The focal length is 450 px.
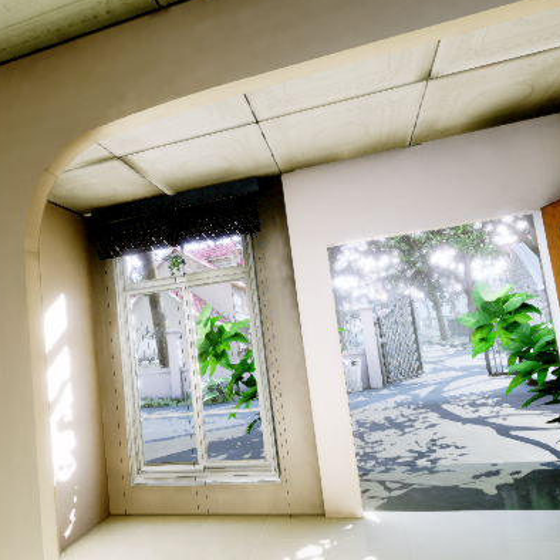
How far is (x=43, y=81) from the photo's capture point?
6.39 feet

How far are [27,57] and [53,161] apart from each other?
524 millimetres

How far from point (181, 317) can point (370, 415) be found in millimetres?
20112

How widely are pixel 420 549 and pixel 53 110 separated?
3231 millimetres

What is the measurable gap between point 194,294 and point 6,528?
103ft

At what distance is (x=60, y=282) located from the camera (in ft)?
11.8

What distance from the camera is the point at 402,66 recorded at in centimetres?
262

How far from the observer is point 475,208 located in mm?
3627

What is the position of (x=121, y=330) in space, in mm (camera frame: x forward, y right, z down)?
(3976, -1462, 467)

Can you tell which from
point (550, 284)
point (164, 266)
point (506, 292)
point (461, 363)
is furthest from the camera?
point (164, 266)

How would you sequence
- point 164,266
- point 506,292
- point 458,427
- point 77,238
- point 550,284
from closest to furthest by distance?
point 550,284, point 77,238, point 506,292, point 458,427, point 164,266

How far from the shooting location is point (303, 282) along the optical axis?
12.3ft

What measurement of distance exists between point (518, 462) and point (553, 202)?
3.24m

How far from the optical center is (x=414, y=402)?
36.0 feet

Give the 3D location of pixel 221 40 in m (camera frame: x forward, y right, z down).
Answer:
(1.83, -0.25, -0.95)

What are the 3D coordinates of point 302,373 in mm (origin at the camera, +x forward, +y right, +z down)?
(3707, 154, 759)

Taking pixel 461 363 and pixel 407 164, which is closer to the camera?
pixel 407 164

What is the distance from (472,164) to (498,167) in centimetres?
17

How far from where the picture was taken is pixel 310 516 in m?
3.55

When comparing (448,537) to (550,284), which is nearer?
(448,537)

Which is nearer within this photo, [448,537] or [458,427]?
[448,537]

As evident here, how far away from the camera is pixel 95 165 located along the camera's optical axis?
314 centimetres

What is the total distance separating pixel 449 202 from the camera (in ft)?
12.0
